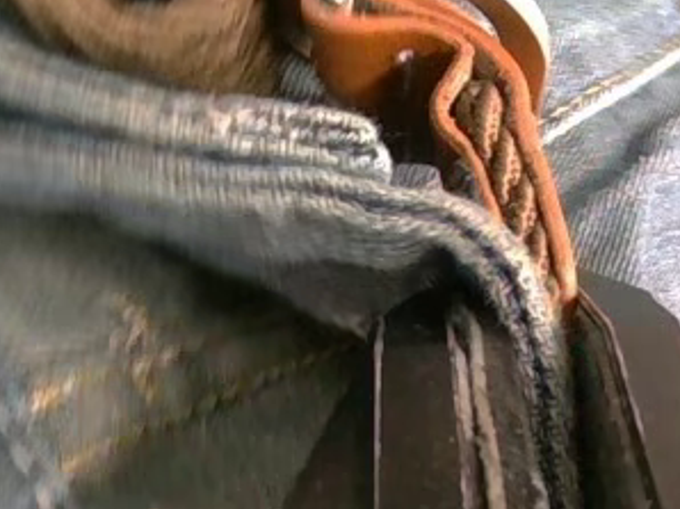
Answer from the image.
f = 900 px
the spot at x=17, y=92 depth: 7.7 centimetres
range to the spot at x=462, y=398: 6.9 centimetres
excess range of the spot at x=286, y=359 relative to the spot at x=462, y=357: 3.7 centimetres
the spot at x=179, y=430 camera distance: 10.3 centimetres
